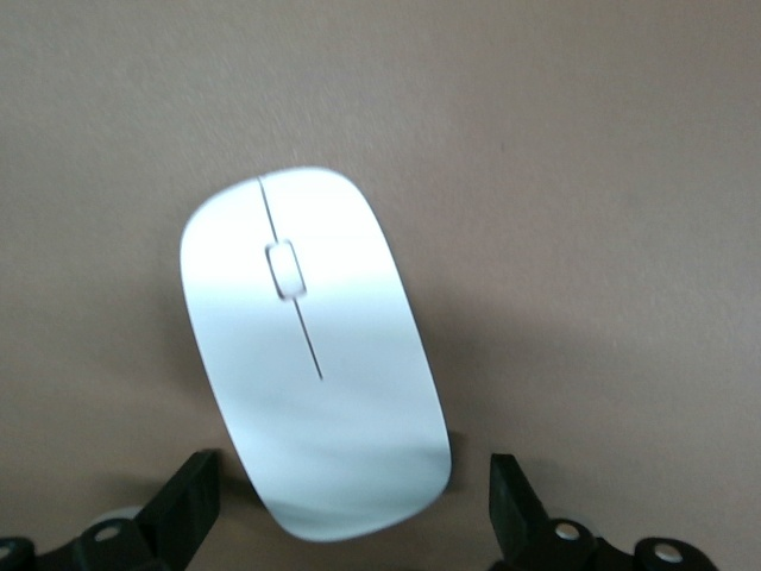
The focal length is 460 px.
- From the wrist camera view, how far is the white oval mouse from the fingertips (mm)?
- 52 mm
